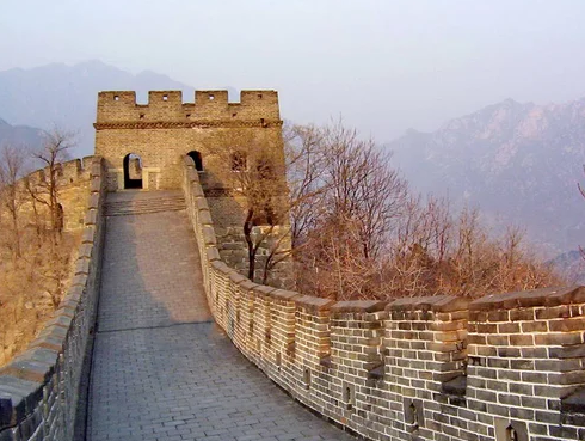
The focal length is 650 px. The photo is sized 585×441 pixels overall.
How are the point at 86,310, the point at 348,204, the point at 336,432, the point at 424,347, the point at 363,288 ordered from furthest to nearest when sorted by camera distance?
the point at 348,204
the point at 363,288
the point at 86,310
the point at 336,432
the point at 424,347

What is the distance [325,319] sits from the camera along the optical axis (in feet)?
25.3

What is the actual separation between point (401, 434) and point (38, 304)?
21106mm

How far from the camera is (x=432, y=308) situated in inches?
219

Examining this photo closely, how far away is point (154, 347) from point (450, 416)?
8.39m

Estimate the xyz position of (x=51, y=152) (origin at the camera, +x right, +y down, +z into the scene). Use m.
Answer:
(-10.44, -2.95, 28.65)

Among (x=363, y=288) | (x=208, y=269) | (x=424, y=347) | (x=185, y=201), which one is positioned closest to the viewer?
(x=424, y=347)

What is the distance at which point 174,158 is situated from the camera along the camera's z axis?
28.1 metres

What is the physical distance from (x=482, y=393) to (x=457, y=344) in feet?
2.01

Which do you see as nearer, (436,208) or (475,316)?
(475,316)

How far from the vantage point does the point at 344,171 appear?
32.6 metres

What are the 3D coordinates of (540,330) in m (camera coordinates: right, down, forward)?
(1.68, 0.74, 4.36)

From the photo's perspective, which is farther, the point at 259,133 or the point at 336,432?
the point at 259,133

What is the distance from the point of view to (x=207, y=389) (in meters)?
9.72

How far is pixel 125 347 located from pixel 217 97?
18.0m

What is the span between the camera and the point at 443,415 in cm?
544

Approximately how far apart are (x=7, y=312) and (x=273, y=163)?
12.2m

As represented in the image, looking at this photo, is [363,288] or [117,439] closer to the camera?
[117,439]

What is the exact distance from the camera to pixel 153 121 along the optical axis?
92.9 ft

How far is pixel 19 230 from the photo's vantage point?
2901cm

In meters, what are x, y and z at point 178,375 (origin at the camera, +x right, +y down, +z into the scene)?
(-1.85, 2.52, 10.59)

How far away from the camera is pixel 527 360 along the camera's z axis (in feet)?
14.7

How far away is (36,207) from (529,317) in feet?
92.6
